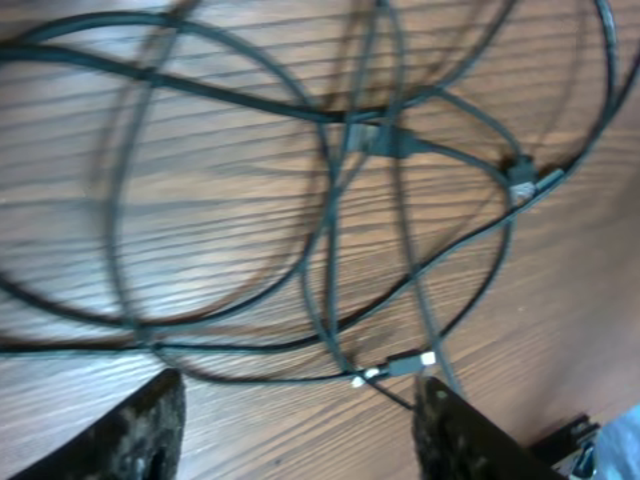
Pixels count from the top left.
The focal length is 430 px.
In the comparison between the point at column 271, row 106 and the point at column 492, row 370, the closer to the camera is the point at column 271, row 106.
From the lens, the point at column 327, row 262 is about 22.3 centimetres away.
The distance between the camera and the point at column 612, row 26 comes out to 25.0 centimetres.
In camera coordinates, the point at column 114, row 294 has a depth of 17.3 centimetres.
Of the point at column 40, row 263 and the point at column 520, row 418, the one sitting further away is the point at column 520, row 418.
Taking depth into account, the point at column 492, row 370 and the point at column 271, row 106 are 30.6 centimetres apart.
